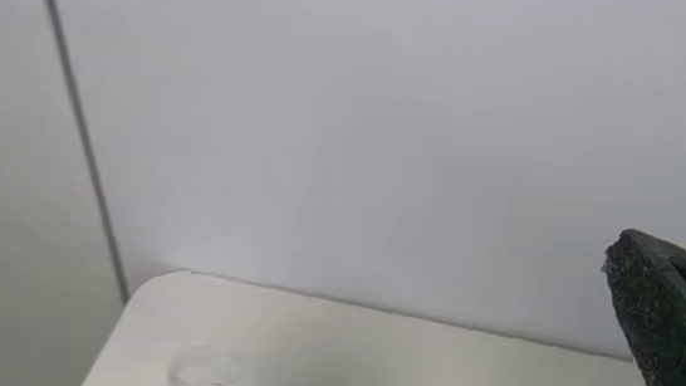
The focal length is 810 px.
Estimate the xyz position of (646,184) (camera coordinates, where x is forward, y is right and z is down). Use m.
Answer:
(0.365, 0.125, -0.002)

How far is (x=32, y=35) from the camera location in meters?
0.389

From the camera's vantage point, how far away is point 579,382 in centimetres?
42.3

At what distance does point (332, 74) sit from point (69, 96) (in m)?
0.143

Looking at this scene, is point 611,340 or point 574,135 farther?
point 611,340

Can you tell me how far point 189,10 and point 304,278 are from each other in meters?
0.172

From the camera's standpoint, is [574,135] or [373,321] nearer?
[574,135]

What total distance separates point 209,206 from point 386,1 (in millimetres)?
162

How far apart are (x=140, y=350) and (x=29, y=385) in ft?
0.941

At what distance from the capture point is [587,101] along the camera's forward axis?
0.344 m

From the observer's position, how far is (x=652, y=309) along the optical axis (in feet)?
0.379

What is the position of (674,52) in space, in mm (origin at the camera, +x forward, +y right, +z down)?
(322, 118, -50)

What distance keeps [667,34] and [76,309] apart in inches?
16.35

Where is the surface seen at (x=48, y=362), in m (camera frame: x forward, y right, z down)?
(0.628, -0.241, 0.138)

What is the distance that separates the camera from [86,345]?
0.590 meters

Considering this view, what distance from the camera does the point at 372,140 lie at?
0.382 meters

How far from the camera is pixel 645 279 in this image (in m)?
0.118

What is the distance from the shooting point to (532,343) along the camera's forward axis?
444mm

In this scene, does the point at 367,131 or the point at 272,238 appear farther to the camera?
the point at 272,238

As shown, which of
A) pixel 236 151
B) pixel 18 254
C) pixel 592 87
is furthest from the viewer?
pixel 18 254

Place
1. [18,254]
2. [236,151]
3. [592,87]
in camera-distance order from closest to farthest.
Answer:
[592,87] → [236,151] → [18,254]

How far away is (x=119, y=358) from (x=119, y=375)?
1.1 cm

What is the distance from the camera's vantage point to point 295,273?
1.515 feet
